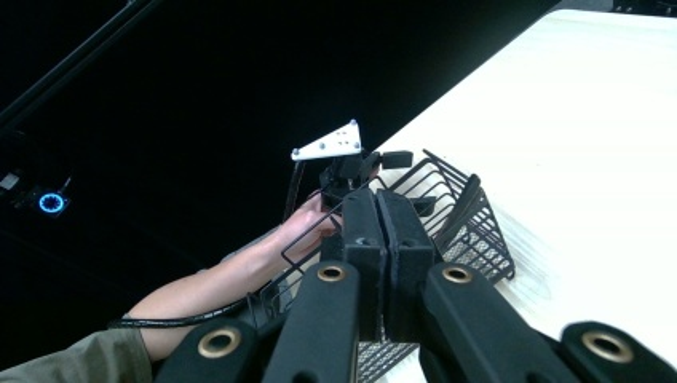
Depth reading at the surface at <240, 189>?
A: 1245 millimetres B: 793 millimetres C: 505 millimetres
A: 1245 millimetres
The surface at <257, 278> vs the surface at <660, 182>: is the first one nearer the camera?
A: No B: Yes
A: No
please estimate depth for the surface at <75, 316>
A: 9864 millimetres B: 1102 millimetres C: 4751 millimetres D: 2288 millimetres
B: 1102 millimetres
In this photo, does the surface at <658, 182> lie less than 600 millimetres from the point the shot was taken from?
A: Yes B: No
A: Yes
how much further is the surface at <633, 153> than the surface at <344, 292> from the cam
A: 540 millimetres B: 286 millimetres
B: 286 millimetres
